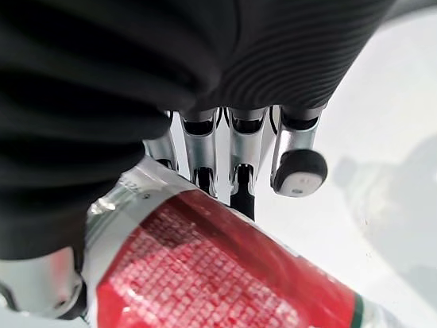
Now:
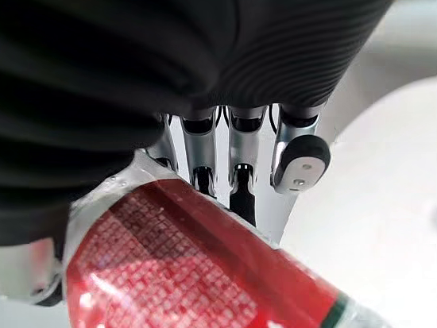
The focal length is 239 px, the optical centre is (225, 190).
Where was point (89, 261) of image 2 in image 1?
moved
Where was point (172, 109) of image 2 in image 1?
on the gripper
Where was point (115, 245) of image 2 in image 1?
moved
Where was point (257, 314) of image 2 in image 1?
moved
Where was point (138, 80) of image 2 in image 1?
on the gripper
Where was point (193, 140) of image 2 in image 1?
moved
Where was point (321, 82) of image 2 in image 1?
on the gripper
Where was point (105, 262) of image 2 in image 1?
moved
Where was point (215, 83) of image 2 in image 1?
on the gripper
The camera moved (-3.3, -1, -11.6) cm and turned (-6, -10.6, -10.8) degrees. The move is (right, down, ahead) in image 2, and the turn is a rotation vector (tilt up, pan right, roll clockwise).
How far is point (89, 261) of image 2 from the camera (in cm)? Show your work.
Match in image 1: it moved, so can't triangulate
Depth: about 7.3 cm
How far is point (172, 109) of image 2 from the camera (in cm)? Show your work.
Match in image 1: it moves with the camera, so can't triangulate
Depth: about 6.1 cm
